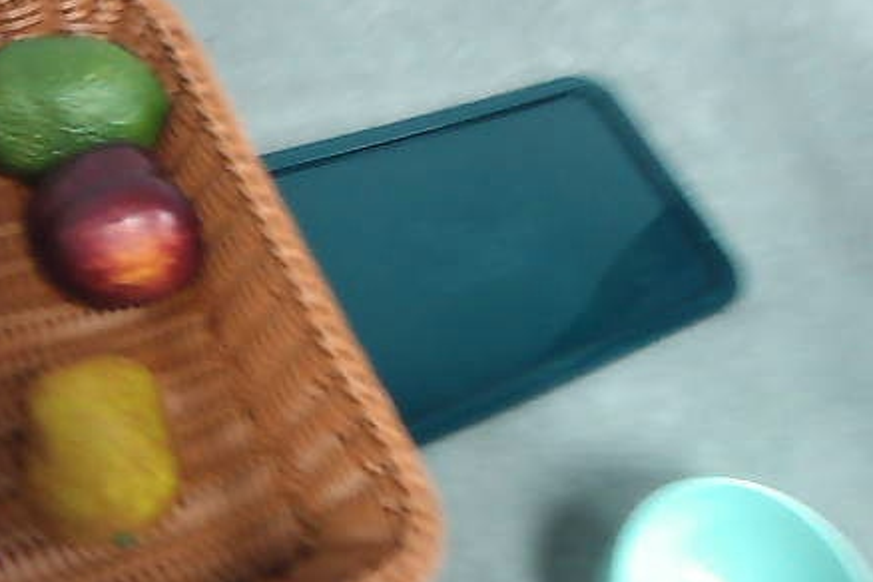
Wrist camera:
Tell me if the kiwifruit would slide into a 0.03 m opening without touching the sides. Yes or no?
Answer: no
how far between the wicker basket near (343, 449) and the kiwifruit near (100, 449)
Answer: approximately 0.089 m
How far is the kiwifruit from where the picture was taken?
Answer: approximately 0.308 m
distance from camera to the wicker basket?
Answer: approximately 0.346 m
